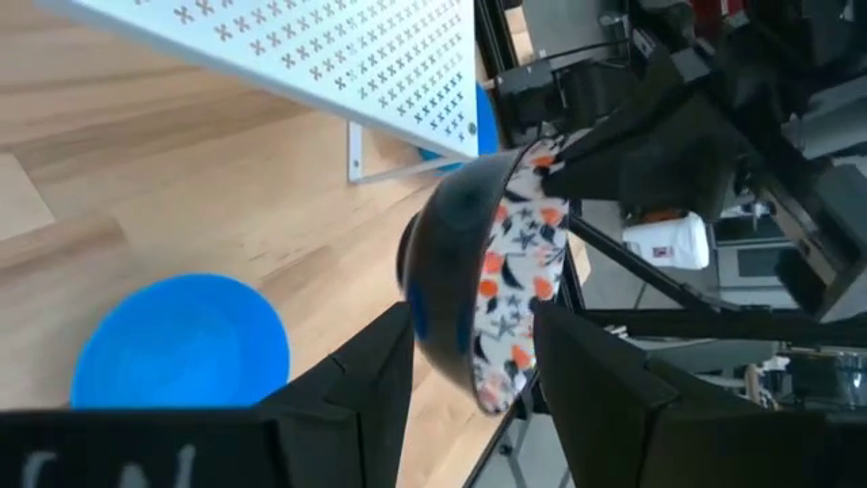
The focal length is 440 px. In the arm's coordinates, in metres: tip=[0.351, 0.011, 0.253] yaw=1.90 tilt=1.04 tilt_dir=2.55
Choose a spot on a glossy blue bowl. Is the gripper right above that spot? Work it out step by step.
Glossy blue bowl: pixel (187, 347)
Where the gripper would land: (119, 331)
Error right in the picture ~ 0.043 m
Error up in the picture ~ -0.010 m
Picture right, in the arm's axes = (cos(yaw), sin(yaw)) = (cos(1.90), sin(1.90)) = (-0.323, 0.946)
Picture up, in the arm's axes = (-sin(yaw), cos(yaw)) = (-0.946, -0.323)
Move = error right * picture right + error up * picture up = 0.043 * (-0.323, 0.946) + (-0.010) * (-0.946, -0.323) = (-0.004, 0.044) m
Goal = tip + move = (0.351, 0.011) + (-0.004, 0.044) = (0.347, 0.055) m
Distance to move = sqrt((-0.004)**2 + 0.044**2) = 0.044 m
Lined up (within 0.02 m)? 0.044 >= 0.02, so no
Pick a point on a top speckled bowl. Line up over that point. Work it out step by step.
Top speckled bowl: pixel (482, 243)
Where the gripper would land: (119, 331)
Error right in the picture ~ 0.024 m
Error up in the picture ~ 0.027 m
Picture right, in the arm's axes = (cos(yaw), sin(yaw)) = (cos(1.90), sin(1.90)) = (-0.323, 0.946)
Picture up, in the arm's axes = (-sin(yaw), cos(yaw)) = (-0.946, -0.323)
Move = error right * picture right + error up * picture up = 0.024 * (-0.323, 0.946) + 0.027 * (-0.946, -0.323) = (-0.033, 0.014) m
Goal = tip + move = (0.351, 0.011) + (-0.033, 0.014) = (0.318, 0.025) m
Distance to move = sqrt((-0.033)**2 + 0.014**2) = 0.036 m
Lined up before moving (within 0.02 m)? 0.036 >= 0.02, so no
